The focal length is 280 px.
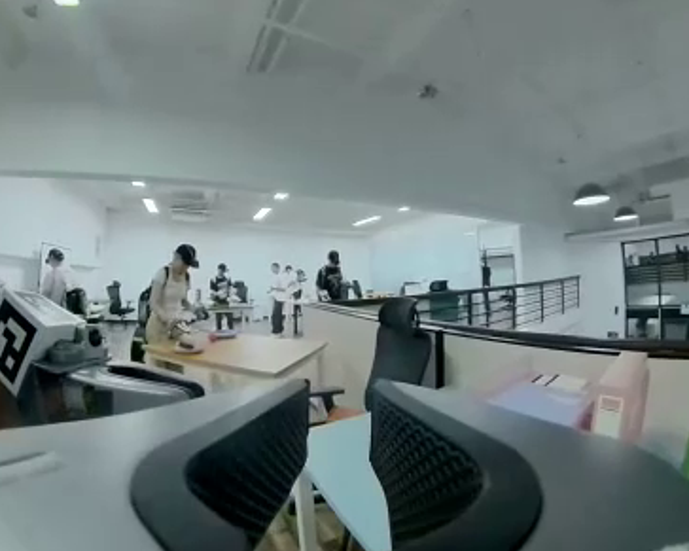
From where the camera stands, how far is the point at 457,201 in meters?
3.77

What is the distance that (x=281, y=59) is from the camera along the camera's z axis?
8.053ft

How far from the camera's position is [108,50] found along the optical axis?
1690 mm

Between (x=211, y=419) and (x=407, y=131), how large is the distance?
3.75 meters

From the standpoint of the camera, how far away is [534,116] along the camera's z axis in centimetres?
320.4

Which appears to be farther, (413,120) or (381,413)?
(413,120)

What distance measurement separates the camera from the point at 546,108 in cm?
300.4

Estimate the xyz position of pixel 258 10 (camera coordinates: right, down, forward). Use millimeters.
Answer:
(-698, -2119, 1668)

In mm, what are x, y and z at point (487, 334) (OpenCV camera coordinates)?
(630, 269, 1189)

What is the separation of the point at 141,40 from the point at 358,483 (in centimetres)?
340.5

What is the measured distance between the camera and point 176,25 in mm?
1668

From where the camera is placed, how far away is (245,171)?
2.52m

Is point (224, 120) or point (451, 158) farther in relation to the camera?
point (451, 158)

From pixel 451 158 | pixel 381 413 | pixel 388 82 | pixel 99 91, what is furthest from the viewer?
pixel 451 158

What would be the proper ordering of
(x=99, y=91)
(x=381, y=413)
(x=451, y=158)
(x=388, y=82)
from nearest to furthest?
(x=381, y=413) → (x=99, y=91) → (x=388, y=82) → (x=451, y=158)

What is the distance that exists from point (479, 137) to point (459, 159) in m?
0.61

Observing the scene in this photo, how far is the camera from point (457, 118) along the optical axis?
348.8cm

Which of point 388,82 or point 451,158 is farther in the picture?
point 451,158

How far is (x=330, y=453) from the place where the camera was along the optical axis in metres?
0.80

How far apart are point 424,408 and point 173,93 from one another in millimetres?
3120

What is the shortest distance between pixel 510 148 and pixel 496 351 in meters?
4.32

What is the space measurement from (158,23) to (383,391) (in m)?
3.07

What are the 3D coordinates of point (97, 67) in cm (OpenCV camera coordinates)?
(-231.3, -186.6, 169.7)
